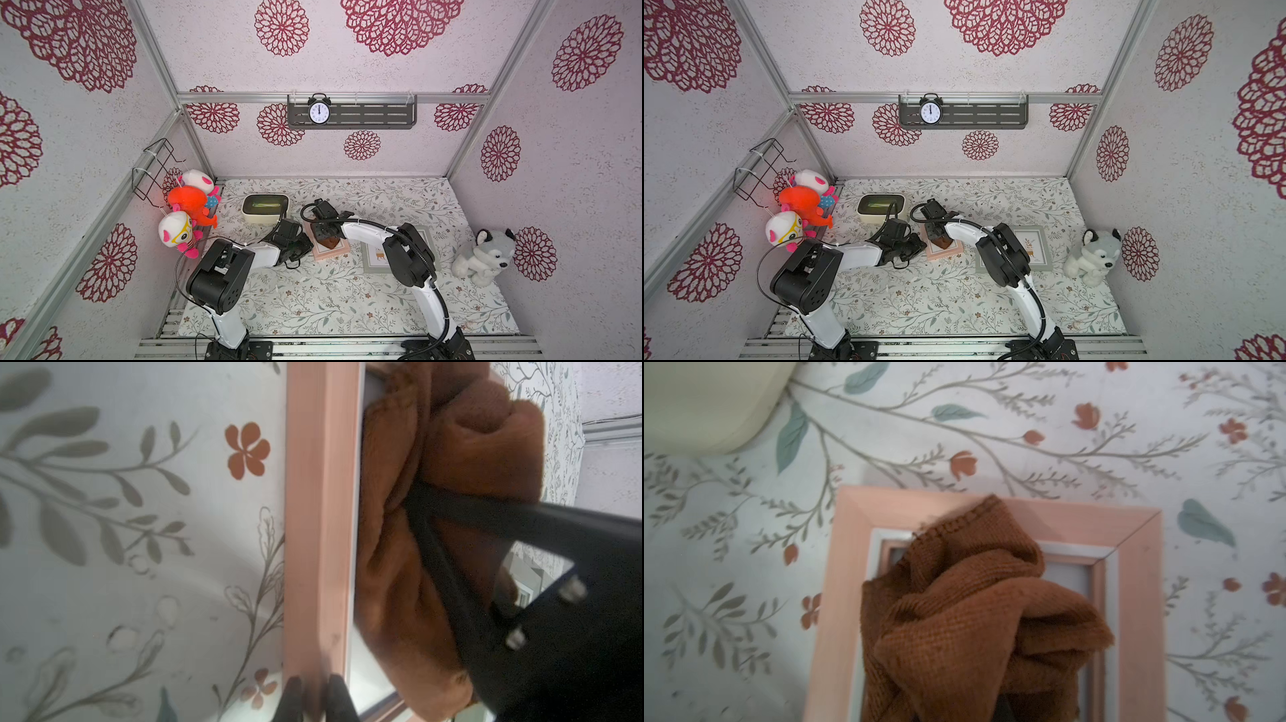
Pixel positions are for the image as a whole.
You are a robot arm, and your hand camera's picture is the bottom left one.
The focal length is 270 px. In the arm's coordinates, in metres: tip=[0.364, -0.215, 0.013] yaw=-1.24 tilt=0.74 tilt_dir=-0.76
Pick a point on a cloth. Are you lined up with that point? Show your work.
Cloth: pixel (456, 442)
Spot straight below the gripper: (296, 667)
Gap right in the picture ≈ 0.049 m
Gap up in the picture ≈ 0.081 m
Picture right, in the arm's axes = (cos(yaw), sin(yaw)) = (cos(-1.24), sin(-1.24)) = (0.325, -0.946)
Picture up, in the arm's axes = (-sin(yaw), cos(yaw)) = (0.946, 0.325)
Move = gap right · picture right + gap up · picture up = 0.049 · (0.325, -0.946) + 0.081 · (0.946, 0.325) = (0.093, -0.020) m
Goal = tip + move = (0.364, -0.215) + (0.093, -0.020) = (0.457, -0.235) m
Length of the move = √(0.093² + (-0.020)²) = 0.095 m
Lined up (within 0.02 m)? 0.095 ≥ 0.02, so no
